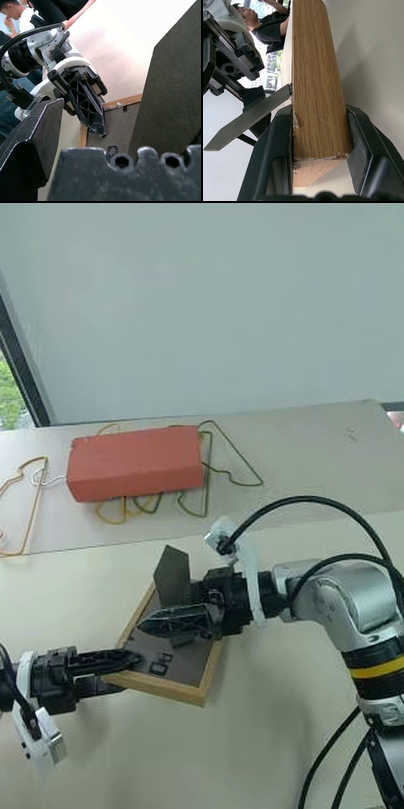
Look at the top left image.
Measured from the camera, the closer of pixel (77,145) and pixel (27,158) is pixel (27,158).
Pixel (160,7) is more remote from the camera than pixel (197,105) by 24.2 centimeters.
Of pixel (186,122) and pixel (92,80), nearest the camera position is pixel (186,122).
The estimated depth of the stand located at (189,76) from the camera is 7.1 centimeters.
